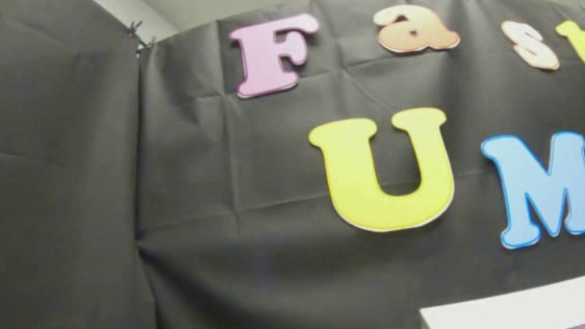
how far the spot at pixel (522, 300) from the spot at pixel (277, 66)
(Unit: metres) 0.960 m.
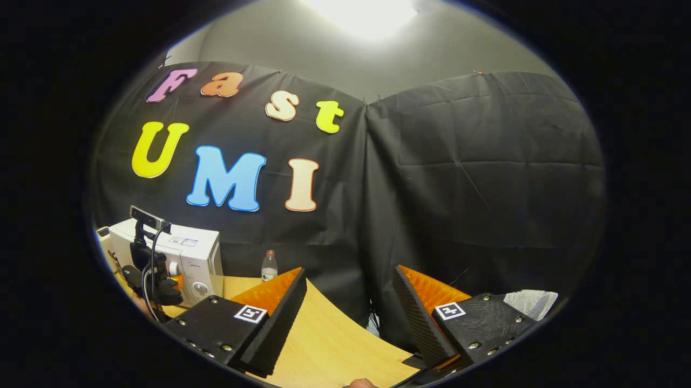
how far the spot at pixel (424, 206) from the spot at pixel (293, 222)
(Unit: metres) 0.628 m.
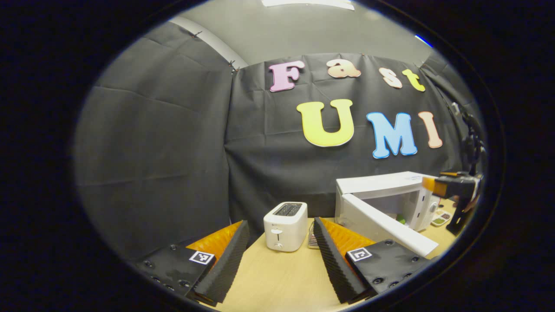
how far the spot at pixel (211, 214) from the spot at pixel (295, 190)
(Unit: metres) 0.526 m.
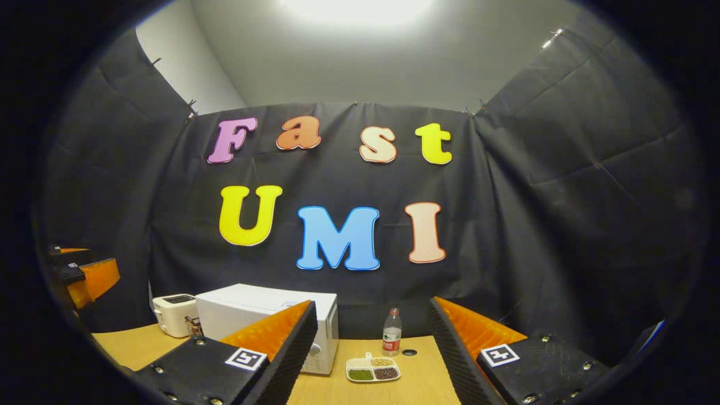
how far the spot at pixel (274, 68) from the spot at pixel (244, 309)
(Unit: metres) 2.588 m.
